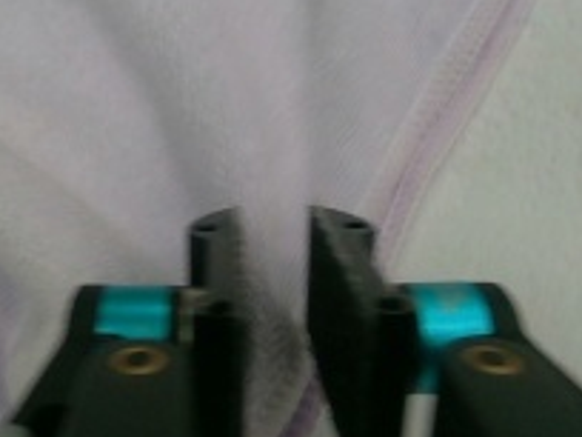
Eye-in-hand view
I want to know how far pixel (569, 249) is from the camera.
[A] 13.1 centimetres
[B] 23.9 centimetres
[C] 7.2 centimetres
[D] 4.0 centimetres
A
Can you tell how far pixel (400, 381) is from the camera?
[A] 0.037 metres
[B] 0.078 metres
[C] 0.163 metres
B
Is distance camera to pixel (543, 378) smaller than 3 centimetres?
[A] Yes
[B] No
B
